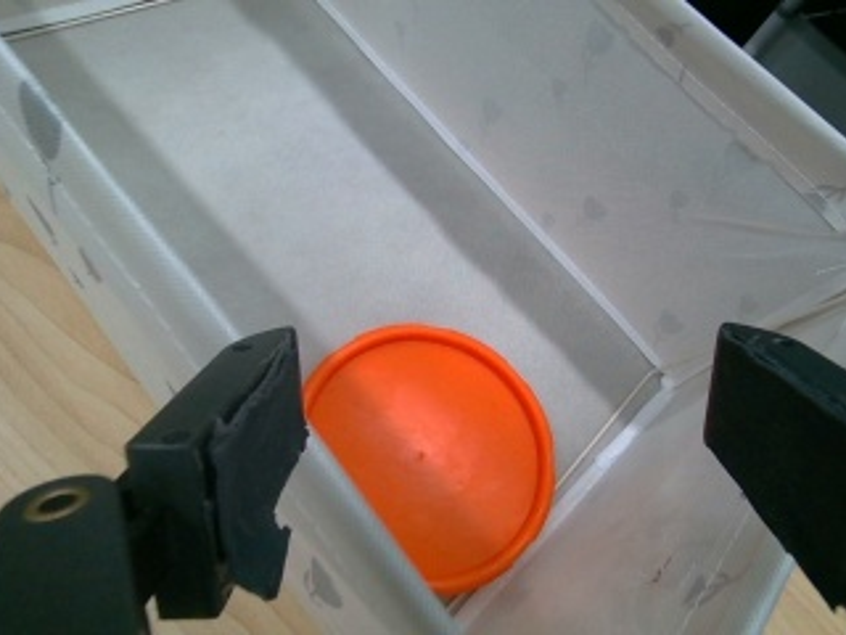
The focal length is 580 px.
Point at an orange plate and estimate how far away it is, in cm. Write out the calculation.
Location: (426, 416)
Edge pixels: (369, 334), (522, 547)
Size in pixels = sqrt((522 - 369)**2 + (547 - 334)**2) = 262 px
Actual size ~ 14.6 cm
Distance = focal length * actual size / size in pixels = 580 * 14.6 / 262 = 32.3 cm
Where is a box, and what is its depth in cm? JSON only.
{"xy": [532, 175], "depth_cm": 40.8}
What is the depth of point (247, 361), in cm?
8.5
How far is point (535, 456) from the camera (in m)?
0.338
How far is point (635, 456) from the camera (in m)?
0.348
